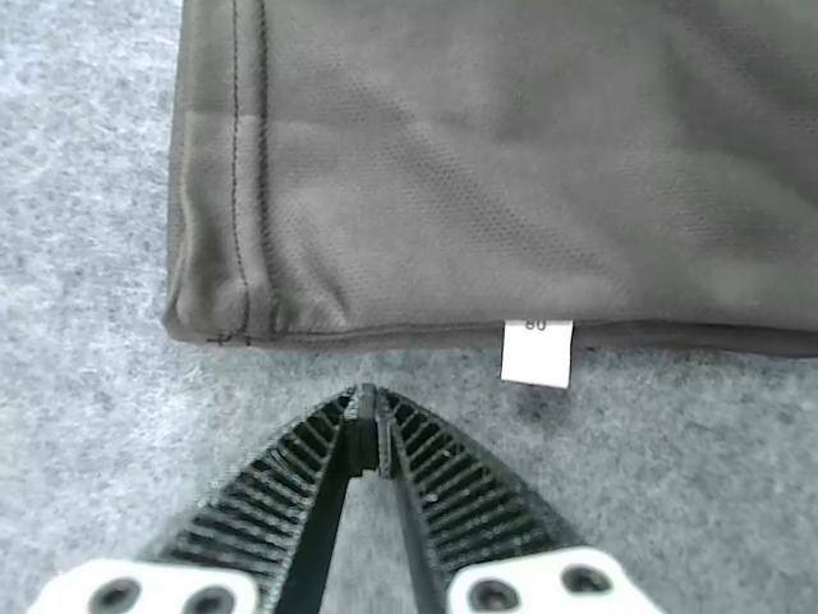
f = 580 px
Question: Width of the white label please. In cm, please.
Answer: 1.4 cm or so.

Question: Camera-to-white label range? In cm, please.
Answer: The camera is 12.4 cm from the white label.

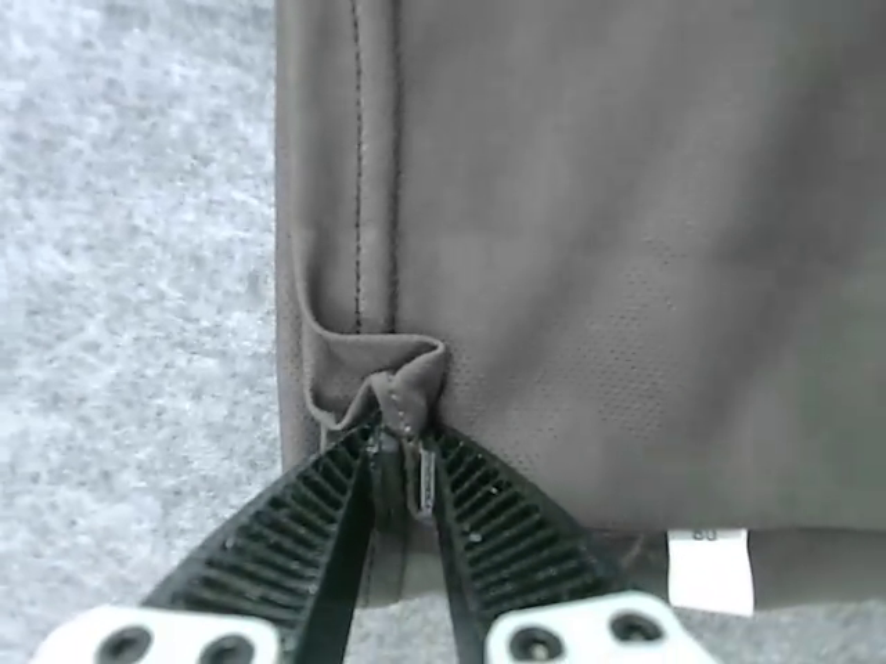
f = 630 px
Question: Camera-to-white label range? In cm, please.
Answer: The camera is 12.6 cm from the white label.

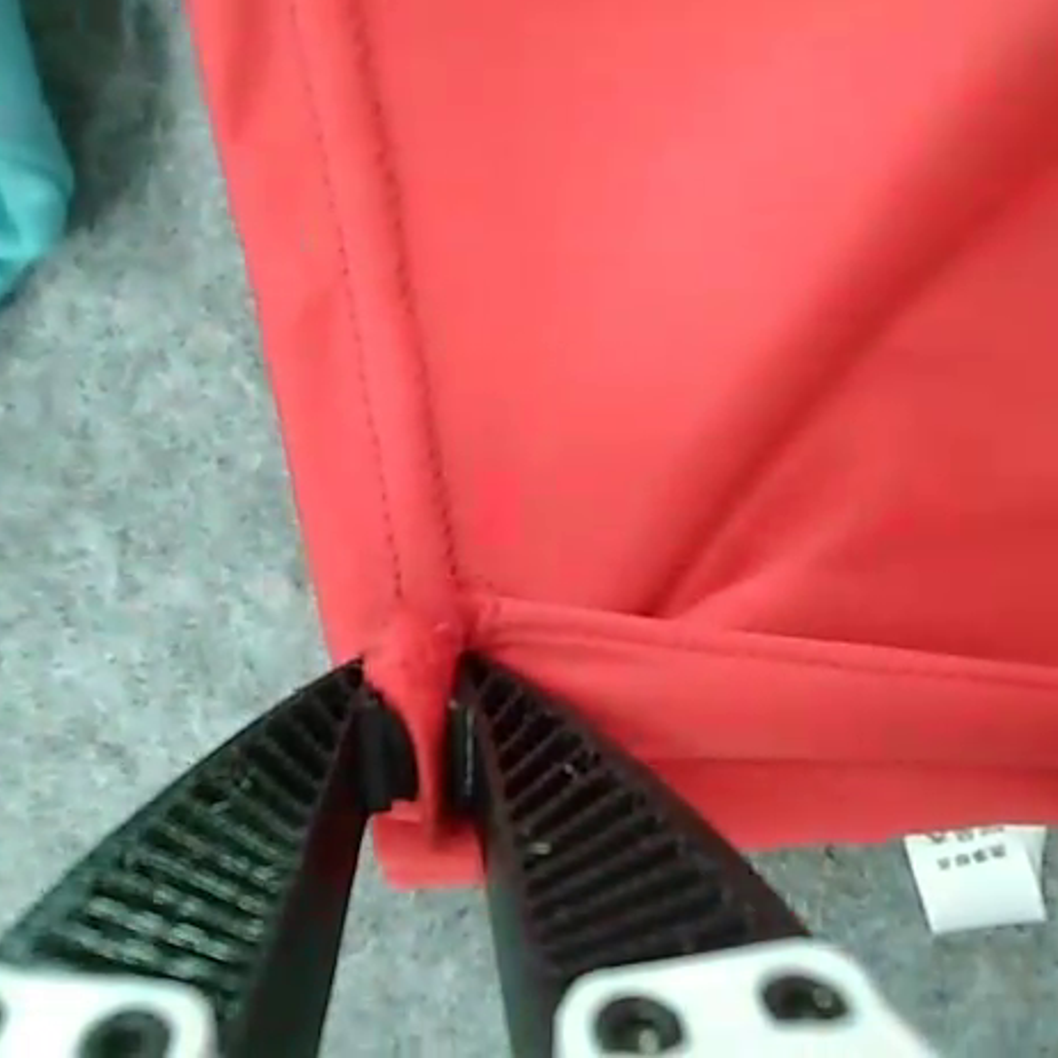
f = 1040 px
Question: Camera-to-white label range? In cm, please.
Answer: The camera is 13.2 cm from the white label.

